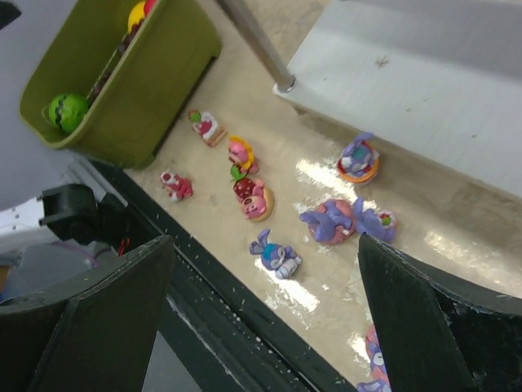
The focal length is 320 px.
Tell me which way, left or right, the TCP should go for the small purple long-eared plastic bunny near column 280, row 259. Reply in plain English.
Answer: Right, that's it.
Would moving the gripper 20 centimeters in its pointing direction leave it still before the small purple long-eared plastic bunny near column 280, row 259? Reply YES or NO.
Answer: NO
